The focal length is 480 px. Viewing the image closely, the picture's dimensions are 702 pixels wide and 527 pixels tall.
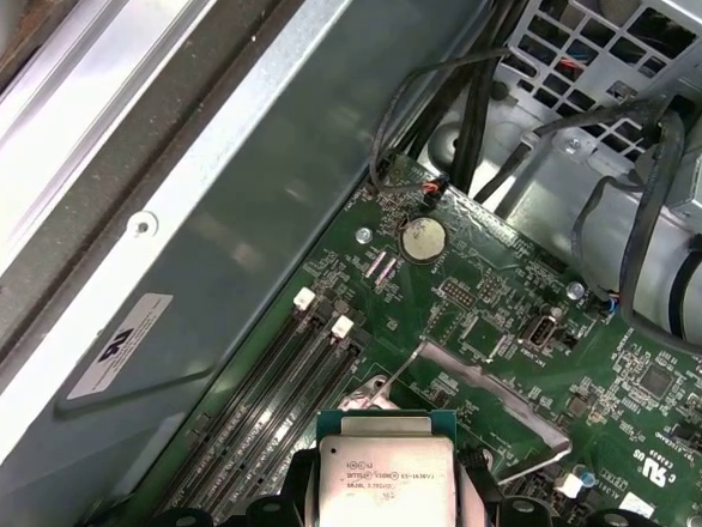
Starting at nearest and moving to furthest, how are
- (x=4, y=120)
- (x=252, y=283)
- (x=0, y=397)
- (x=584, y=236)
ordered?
(x=0, y=397) < (x=252, y=283) < (x=584, y=236) < (x=4, y=120)

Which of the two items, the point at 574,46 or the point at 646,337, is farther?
the point at 646,337

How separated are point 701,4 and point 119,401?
0.217 m

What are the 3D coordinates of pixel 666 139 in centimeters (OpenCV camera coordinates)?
(10.3, -4.1, 15.4)

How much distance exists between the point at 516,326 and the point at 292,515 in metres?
0.148

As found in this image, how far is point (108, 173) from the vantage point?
0.076 m

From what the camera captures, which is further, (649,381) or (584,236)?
(584,236)

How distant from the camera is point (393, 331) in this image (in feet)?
0.722

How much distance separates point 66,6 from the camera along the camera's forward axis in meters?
0.266

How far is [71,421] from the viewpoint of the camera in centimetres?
11.6

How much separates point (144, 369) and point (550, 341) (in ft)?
0.561

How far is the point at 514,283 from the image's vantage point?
0.221 meters

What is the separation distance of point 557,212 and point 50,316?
22.6 centimetres

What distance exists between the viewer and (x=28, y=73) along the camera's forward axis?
264mm

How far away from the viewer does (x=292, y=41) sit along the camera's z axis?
7.9 centimetres

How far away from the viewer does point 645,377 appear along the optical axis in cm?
21.3

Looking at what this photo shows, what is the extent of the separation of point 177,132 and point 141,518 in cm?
20.5

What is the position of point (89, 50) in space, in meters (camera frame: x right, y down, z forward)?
(-0.148, -0.120, 0.265)

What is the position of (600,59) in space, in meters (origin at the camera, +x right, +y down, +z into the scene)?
(0.100, -0.082, 0.189)

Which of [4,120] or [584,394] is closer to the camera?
[584,394]

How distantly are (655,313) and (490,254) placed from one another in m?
0.088

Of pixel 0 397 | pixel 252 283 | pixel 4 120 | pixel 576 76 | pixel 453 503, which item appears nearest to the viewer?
pixel 0 397

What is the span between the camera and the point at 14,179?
0.257 meters
